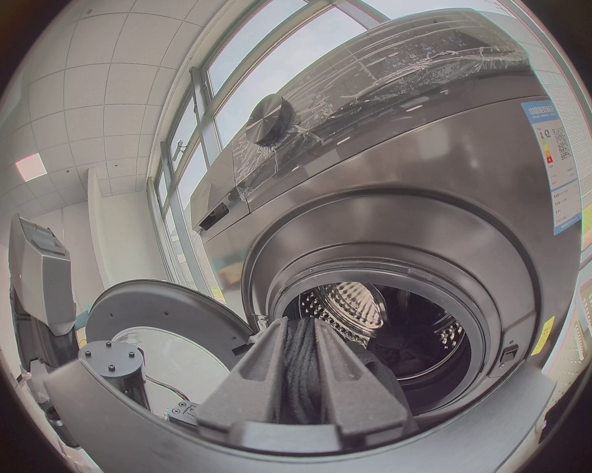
Pixel (244,322) appears at a camera distance of 11.2 inches.
Of pixel (393,344) and pixel (252,99), the one nearer the lens is pixel (393,344).
Of pixel (315,239) and pixel (370,115), the more remote from the camera is pixel (315,239).
The distance between the lens and pixel (367,179) is 4.8 inches.
Measured from the camera, pixel (347,196) is 5.4 inches away.
The distance separating pixel (347,196) and pixel (315,239) is roughly 2.3 inches.
The 3D distance between pixel (370,115) and pixel (367,179) comes to 2.1 inches.
The distance from pixel (393,344) to pixel (252,99) is 63.0 inches.
